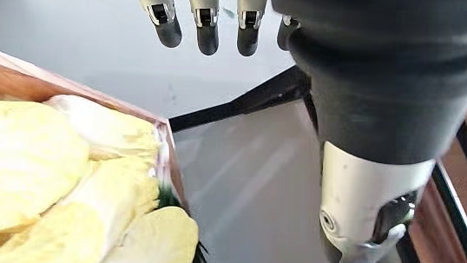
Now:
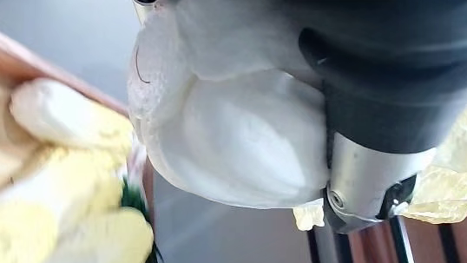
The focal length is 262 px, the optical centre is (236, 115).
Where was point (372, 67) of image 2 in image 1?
on the gripper
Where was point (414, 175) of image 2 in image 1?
on the gripper
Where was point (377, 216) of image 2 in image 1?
on the gripper
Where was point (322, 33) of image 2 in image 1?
on the gripper
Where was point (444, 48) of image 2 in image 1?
on the gripper
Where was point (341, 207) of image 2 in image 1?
on the gripper
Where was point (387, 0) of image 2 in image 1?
on the gripper
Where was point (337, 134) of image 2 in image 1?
on the gripper
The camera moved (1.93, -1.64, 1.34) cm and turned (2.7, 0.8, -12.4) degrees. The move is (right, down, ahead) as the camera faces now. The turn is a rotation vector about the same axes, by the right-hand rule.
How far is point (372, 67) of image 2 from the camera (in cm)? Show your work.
In image 1: it moves with the camera, so can't triangulate
Depth by eye ≈ 5.7 cm
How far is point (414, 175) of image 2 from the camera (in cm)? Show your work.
In image 1: it moves with the camera, so can't triangulate
Depth by eye ≈ 7.7 cm
